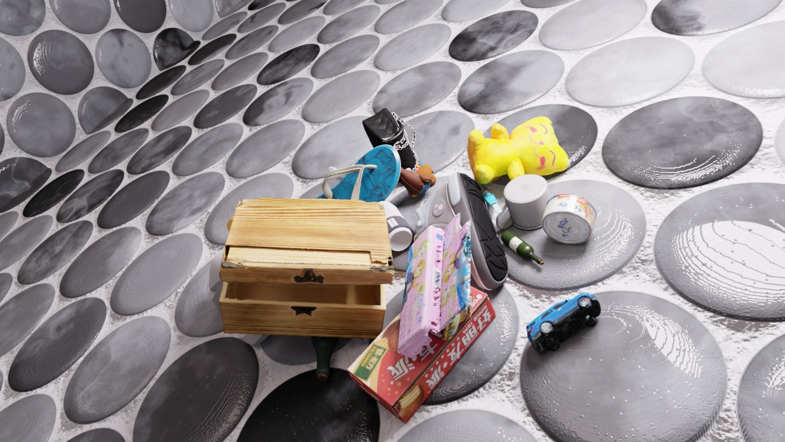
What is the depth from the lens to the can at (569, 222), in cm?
96.4
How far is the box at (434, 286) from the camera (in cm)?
88.6
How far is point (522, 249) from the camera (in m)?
0.986
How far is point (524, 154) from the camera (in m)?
1.079
